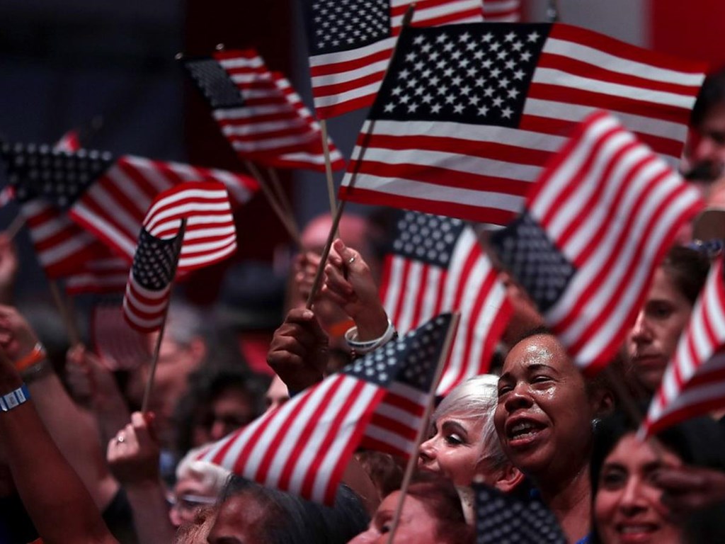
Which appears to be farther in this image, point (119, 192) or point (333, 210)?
point (119, 192)

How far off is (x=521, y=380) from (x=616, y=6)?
1258cm

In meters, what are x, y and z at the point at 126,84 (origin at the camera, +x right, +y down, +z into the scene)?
(-1.91, -1.51, 24.81)

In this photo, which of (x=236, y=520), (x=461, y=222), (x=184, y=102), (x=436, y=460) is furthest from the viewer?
(x=184, y=102)

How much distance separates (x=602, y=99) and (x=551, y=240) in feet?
9.10

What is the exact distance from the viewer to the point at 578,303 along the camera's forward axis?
582cm

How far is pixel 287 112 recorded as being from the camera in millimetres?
11416

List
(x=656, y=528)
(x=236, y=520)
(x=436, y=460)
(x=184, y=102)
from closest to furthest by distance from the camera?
(x=656, y=528) < (x=236, y=520) < (x=436, y=460) < (x=184, y=102)

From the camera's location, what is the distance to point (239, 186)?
1214 centimetres

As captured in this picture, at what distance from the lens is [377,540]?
23.2 ft

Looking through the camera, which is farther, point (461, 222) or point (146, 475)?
point (461, 222)

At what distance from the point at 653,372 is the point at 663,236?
3680mm

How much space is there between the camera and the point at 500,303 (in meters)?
10.5

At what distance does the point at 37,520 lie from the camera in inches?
313

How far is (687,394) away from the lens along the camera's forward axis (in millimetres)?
5770

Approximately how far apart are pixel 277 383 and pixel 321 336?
237 cm

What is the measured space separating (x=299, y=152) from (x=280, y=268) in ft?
34.4

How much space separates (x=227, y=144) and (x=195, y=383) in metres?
11.3

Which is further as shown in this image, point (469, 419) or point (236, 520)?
point (469, 419)

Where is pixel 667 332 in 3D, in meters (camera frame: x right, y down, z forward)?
(0.97, 0.19, 9.75)

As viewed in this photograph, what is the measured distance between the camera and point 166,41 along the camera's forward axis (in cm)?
2462

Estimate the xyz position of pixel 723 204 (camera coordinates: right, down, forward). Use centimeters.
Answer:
(129, -24, 1094)

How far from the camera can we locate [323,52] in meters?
9.33
